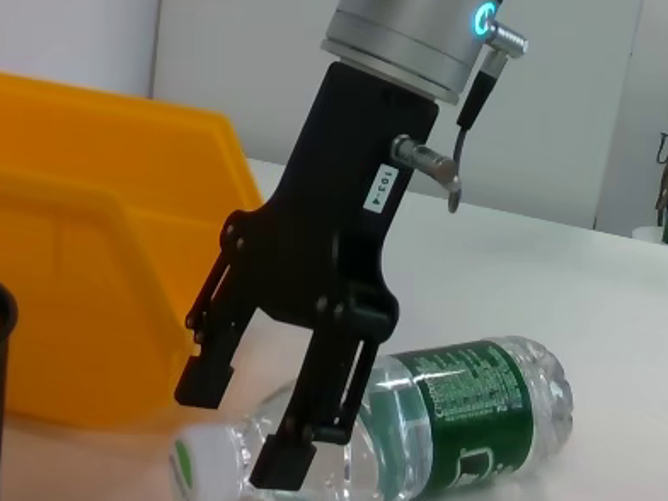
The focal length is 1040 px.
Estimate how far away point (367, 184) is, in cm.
35.4
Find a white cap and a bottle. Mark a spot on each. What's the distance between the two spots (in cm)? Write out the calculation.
White cap: pixel (207, 452), depth ≈ 39.2 cm
Bottle: pixel (469, 413), depth ≈ 43.7 cm
Gap in the image plane ≈ 10.1 cm
Depth gap = 43.7 - 39.2 = 4.5 cm
Distance = √(gap in the image plane² + depth gap²) = √(10.1² + 4.5²) = 11.1 cm
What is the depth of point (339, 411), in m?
0.344
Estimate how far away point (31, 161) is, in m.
0.557
